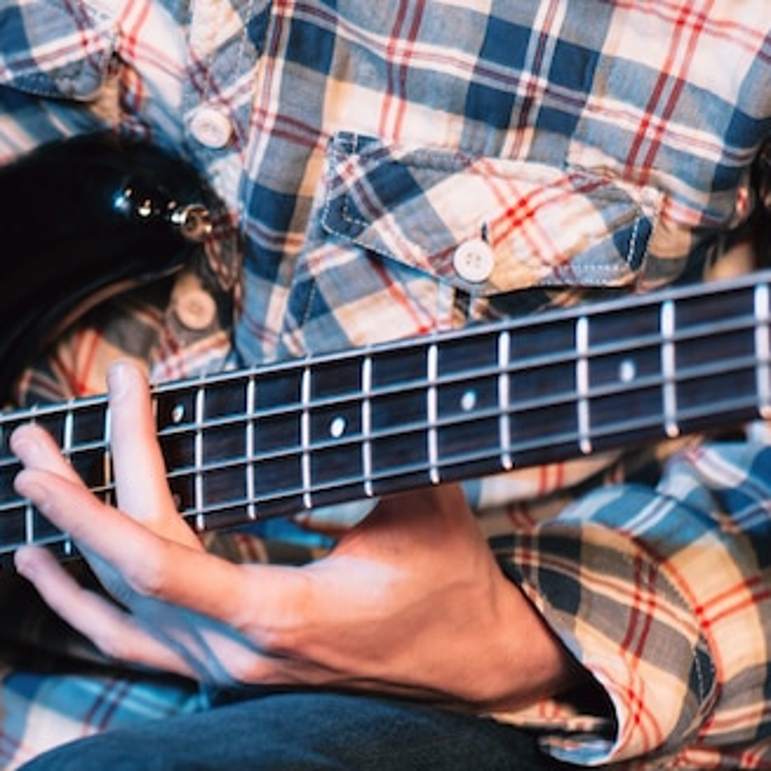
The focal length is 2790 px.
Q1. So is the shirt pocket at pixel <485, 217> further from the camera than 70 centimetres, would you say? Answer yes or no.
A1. Yes.

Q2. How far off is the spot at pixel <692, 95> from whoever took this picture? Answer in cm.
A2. 102.2

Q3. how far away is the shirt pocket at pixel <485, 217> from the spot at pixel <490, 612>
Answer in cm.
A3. 15.6

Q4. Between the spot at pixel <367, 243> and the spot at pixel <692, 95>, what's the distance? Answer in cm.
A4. 13.5

